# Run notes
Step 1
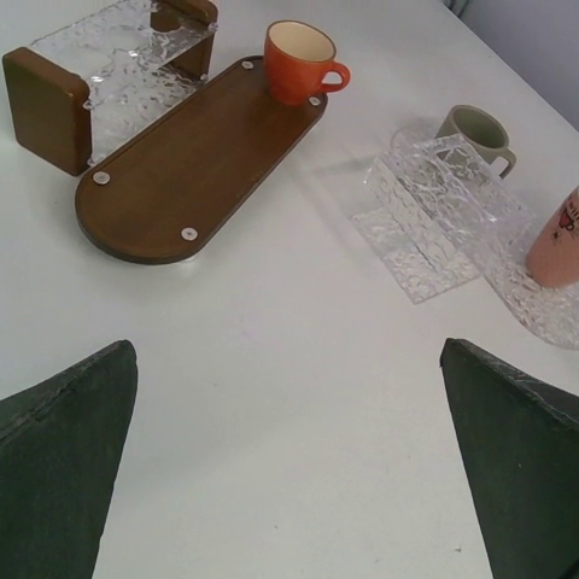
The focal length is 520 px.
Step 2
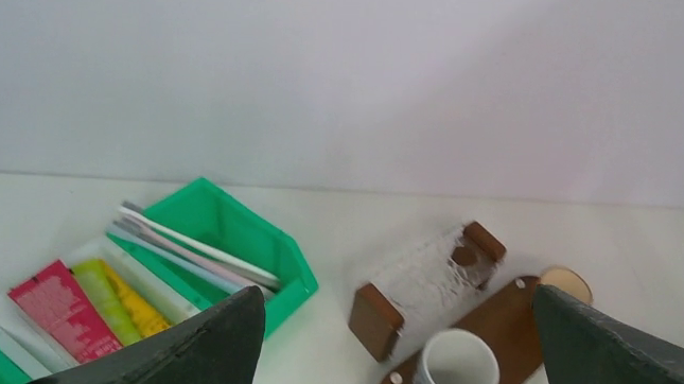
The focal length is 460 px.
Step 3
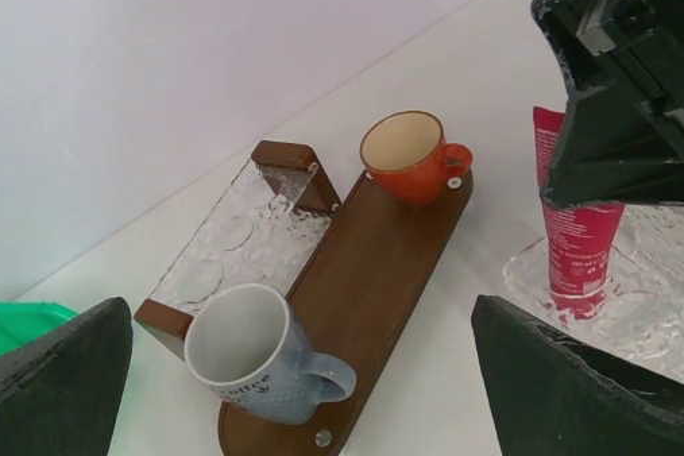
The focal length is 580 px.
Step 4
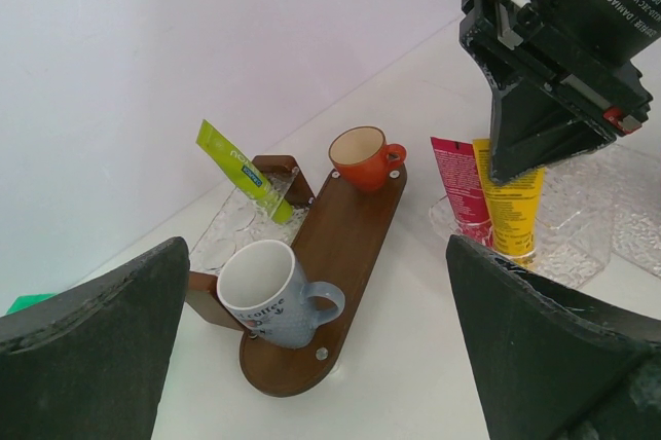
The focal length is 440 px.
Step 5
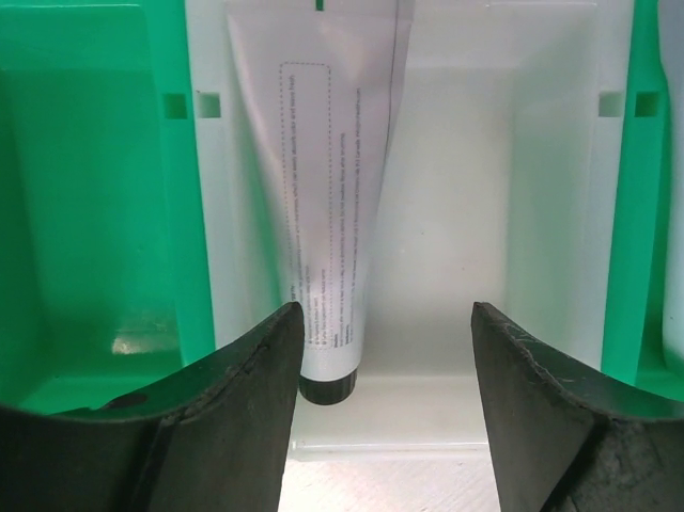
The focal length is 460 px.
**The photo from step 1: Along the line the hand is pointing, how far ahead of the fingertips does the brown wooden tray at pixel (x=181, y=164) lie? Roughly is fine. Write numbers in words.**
two hundred fifty-five millimetres

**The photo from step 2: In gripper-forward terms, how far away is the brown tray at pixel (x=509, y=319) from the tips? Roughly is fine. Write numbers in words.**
one hundred ninety-seven millimetres

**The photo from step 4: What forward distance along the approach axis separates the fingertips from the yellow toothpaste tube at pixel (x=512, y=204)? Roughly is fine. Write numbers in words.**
one hundred three millimetres

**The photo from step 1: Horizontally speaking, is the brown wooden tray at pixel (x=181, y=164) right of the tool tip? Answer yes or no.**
no

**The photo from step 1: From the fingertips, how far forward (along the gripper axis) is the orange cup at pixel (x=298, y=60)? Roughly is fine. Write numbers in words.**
three hundred fifty-three millimetres

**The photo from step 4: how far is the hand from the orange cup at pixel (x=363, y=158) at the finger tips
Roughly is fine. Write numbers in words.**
three hundred fifty millimetres

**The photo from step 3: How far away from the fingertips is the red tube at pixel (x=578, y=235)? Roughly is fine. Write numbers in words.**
one hundred eighty-six millimetres

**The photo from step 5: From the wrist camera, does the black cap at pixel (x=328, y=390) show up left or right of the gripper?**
left

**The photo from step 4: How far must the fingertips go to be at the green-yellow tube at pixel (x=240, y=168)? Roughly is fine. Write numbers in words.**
three hundred forty-eight millimetres

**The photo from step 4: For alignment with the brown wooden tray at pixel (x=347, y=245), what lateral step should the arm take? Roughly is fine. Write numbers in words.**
twenty-eight millimetres right

